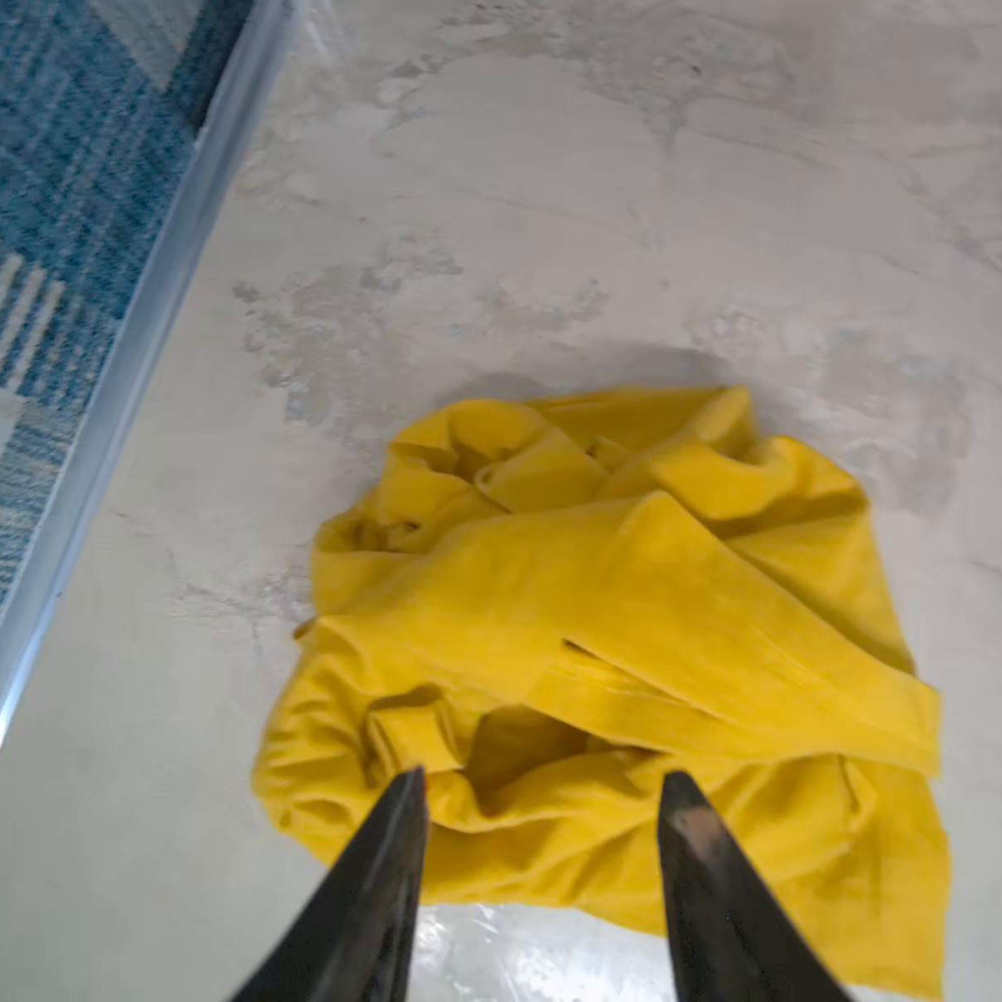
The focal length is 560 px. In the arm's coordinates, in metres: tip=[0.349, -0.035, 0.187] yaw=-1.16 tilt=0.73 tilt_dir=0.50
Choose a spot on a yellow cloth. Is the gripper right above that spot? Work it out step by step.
Yellow cloth: at (602, 593)
Spot straight below the gripper: (561, 728)
Gap right in the image ≈ 0.014 m
Gap up in the image ≈ 0.041 m
Image right, in the arm's axes = (cos(yaw), sin(yaw)) = (cos(-1.16), sin(-1.16)) = (0.399, -0.917)
Image up, in the arm's axes = (-sin(yaw), cos(yaw)) = (0.917, 0.399)
Move = gap right × image right + gap up × image up = 0.014 × (0.399, -0.917) + 0.041 × (0.917, 0.399) = (0.043, 0.004) m
New position = tip + move = (0.349, -0.035) + (0.043, 0.004) = (0.392, -0.031) m
Distance to move = √(0.043² + 0.004²) = 0.043 m
Lined up (within 0.02 m)? 0.043 ≥ 0.02, so no
